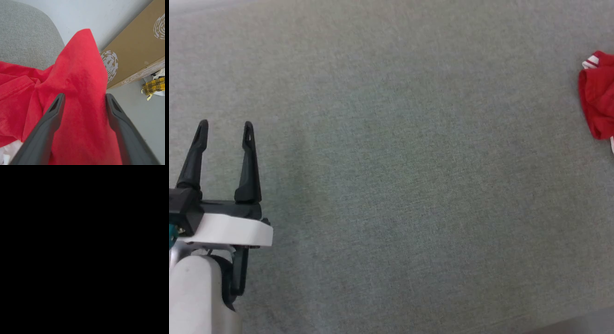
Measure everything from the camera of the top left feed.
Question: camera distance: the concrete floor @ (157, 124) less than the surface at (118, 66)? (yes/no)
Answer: no

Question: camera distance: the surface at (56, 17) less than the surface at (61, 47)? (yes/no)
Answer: no

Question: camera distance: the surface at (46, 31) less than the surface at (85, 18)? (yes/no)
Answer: yes

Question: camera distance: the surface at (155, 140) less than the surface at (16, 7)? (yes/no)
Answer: no

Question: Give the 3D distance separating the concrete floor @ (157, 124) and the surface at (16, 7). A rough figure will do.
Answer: 118 cm

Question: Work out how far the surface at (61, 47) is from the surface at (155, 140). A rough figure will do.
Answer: 101 cm

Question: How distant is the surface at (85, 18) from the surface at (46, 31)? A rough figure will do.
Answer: 32 cm

